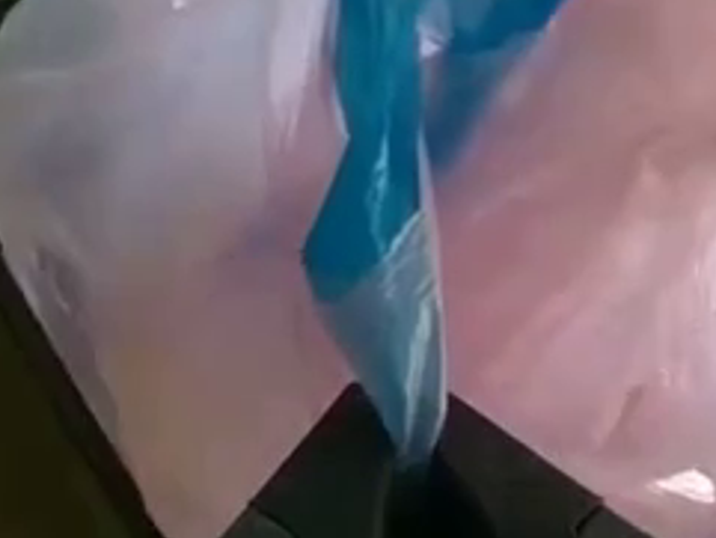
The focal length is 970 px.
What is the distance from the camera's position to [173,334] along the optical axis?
124mm

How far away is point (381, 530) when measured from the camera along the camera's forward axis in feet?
0.23

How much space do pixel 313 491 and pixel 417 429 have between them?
16 millimetres

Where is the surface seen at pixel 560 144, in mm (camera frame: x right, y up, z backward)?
(25, 16, -121)

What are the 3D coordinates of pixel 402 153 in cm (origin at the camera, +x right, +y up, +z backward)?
(0.4, 1.1, -9.5)

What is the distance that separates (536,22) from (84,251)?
2.65 inches

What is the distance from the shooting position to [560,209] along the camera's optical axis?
0.12m

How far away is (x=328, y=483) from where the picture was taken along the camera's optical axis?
7.7 centimetres

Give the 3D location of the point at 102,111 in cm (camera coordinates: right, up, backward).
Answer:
(-3.5, 2.2, -13.1)

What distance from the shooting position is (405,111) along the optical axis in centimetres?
9.7

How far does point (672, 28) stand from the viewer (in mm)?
123

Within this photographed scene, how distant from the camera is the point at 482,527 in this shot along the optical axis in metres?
0.07

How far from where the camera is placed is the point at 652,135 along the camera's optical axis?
125mm

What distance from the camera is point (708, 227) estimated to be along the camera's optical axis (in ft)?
0.43

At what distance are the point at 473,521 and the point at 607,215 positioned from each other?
62 millimetres

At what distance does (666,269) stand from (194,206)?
63 millimetres
